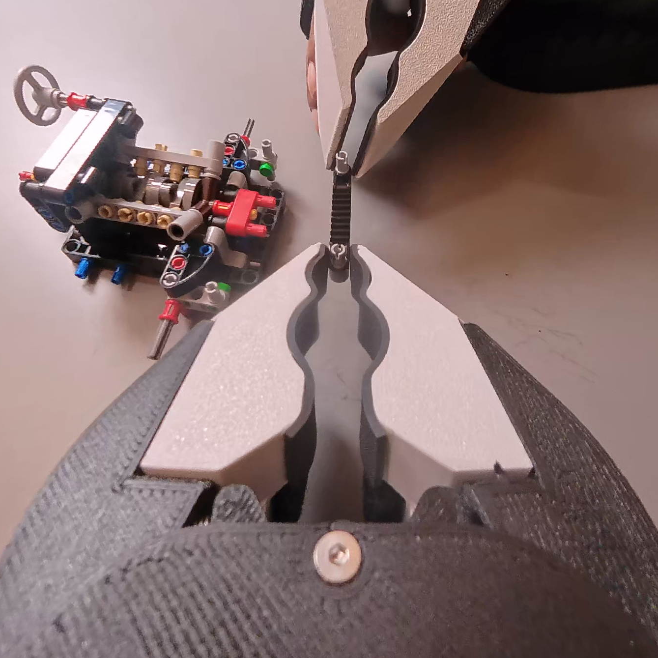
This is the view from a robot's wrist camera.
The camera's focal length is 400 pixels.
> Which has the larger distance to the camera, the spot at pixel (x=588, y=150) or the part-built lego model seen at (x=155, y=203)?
the spot at pixel (x=588, y=150)
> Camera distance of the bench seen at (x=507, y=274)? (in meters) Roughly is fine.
~0.19 m
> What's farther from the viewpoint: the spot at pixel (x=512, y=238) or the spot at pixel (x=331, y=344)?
the spot at pixel (x=512, y=238)
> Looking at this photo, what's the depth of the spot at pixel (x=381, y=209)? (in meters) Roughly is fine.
~0.20 m
